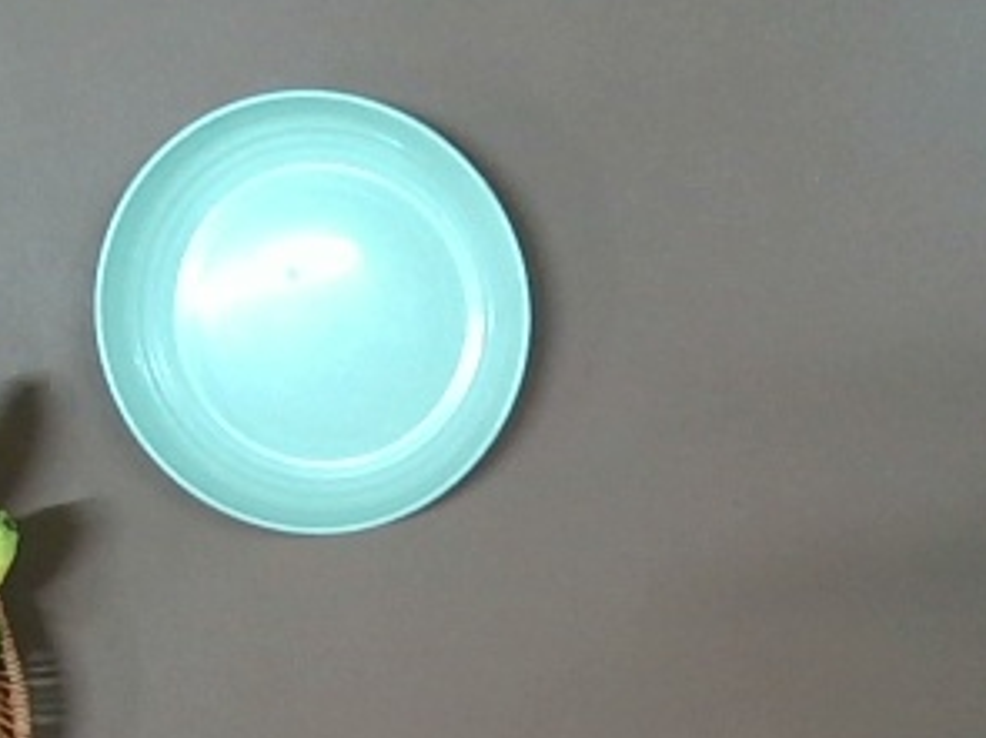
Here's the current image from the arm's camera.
Can I get the width of the plate located at (309, 268)?
Options: 11.7 centimetres | 6.9 centimetres | 19.7 centimetres | 4.1 centimetres

19.7 centimetres

i need the depth for the plate located at (309, 268)
Options: 16.1 centimetres | 60.0 centimetres | 25.0 centimetres | 38.8 centimetres

60.0 centimetres

